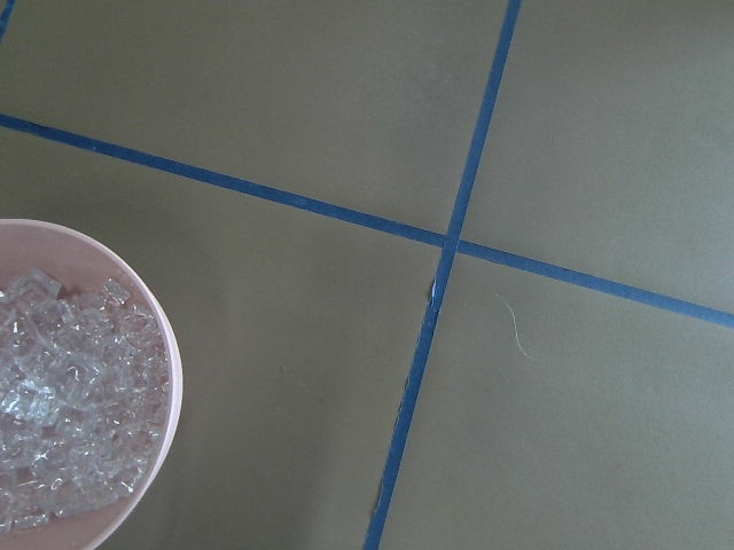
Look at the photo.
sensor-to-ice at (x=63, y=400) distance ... 33.5cm
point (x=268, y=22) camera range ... 43.6cm
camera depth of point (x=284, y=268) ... 40.0cm
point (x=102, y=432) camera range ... 33.6cm
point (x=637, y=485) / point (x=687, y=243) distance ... 18.5cm
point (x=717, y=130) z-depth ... 42.5cm
